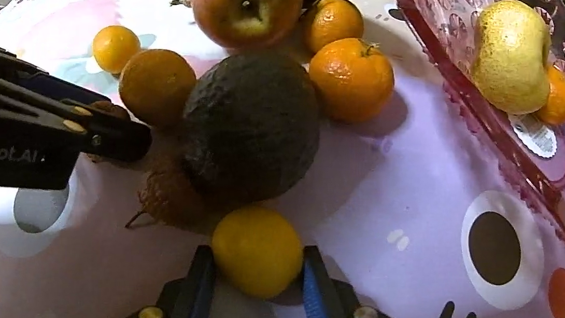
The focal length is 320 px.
Given the small yellow-orange mandarin at (258,255) and the pink cartoon-print cloth at (358,178), return the one farther from the camera. Tell me briefly. -> The pink cartoon-print cloth sits farther back.
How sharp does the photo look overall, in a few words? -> Slightly soft and grainy
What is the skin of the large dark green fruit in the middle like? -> Its skin is rough and bumpy.
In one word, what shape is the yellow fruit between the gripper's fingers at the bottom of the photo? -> Round
What width must the gripper clear to close on the small yellow-orange mandarin at (258,255)? Tell me briefly. -> Looks like 3.0 cm.
